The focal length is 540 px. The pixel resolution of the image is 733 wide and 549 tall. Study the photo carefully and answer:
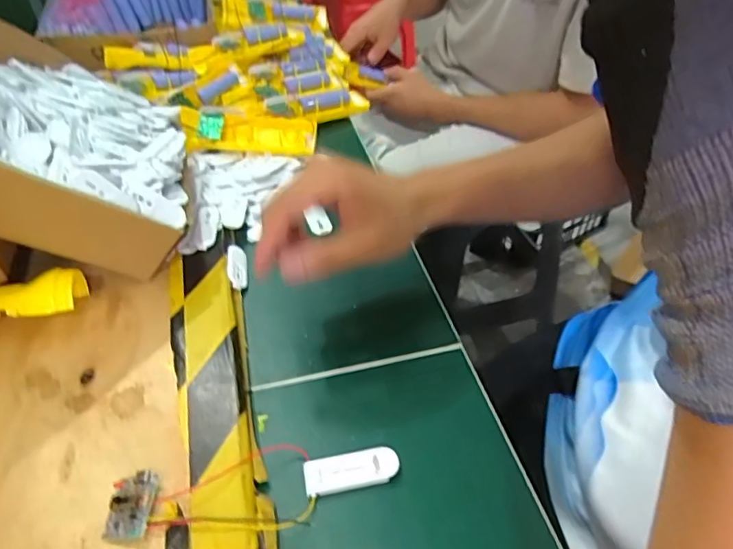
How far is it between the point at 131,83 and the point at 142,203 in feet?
1.13

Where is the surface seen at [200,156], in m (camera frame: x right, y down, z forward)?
(-0.169, -0.120, 0.549)

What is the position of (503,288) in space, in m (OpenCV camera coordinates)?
(0.384, 0.039, 1.503)

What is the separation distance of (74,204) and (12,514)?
195 mm

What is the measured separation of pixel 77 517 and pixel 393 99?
77.7 centimetres

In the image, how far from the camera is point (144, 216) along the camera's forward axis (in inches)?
15.63

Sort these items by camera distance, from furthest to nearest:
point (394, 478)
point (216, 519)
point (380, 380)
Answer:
1. point (380, 380)
2. point (394, 478)
3. point (216, 519)

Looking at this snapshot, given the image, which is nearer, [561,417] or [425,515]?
[425,515]

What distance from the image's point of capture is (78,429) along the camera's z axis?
34.0cm

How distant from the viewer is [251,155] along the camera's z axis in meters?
0.56

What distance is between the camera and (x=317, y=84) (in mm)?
689

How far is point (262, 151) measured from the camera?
1.886 ft

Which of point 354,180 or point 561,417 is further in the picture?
point 561,417

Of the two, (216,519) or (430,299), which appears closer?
(216,519)

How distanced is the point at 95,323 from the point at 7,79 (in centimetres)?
21.4

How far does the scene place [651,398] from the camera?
401 mm

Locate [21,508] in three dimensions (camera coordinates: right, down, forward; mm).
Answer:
(-197, 134, 307)

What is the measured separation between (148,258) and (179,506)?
19.5cm

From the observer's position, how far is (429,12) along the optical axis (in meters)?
1.00

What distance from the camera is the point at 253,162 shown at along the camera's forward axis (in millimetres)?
556

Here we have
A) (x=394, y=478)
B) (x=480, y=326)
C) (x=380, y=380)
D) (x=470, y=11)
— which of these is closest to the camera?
(x=394, y=478)

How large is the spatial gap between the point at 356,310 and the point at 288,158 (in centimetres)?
21.1

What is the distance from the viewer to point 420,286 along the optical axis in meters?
0.44
